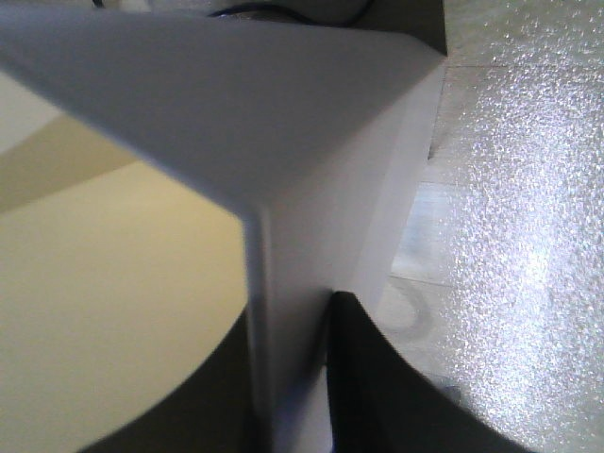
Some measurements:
What's the spatial distance between the surface at (469,368) and the bin wall at (311,142)? [mm] Tell me briefly. Straight line: 637 millimeters.
What's the depth of the bin wall at (311,142) in this frame? [mm] Tell me briefly. Somewhere near 77 millimeters.
What distance separates the surface at (38,26) from the camera? [mm] Tell me briefly. Somewhere near 85 millimeters.
